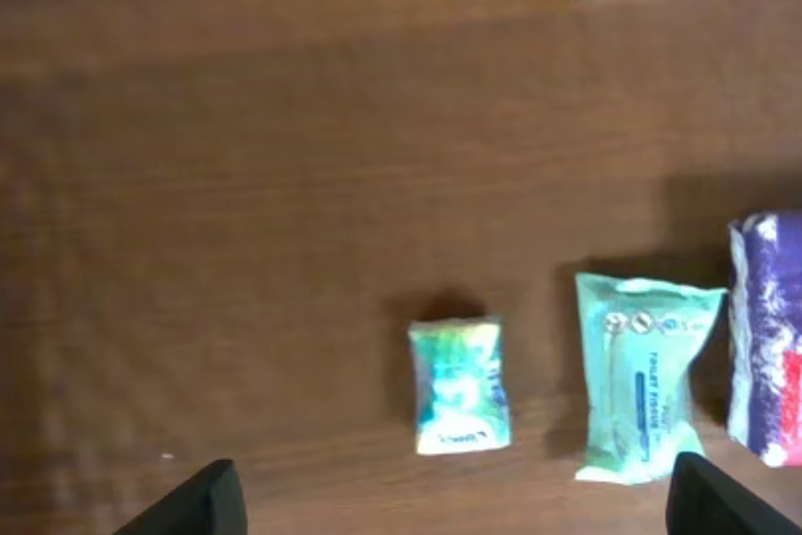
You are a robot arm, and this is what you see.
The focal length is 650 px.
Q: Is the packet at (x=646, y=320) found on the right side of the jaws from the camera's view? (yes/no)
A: yes
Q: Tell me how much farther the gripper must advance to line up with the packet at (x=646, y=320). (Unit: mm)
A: Around 238 millimetres to go.
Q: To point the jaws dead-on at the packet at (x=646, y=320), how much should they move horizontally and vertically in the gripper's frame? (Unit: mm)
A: It's 103 millimetres right and 113 millimetres down in the gripper's frame.
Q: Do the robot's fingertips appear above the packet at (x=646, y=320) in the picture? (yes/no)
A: No.
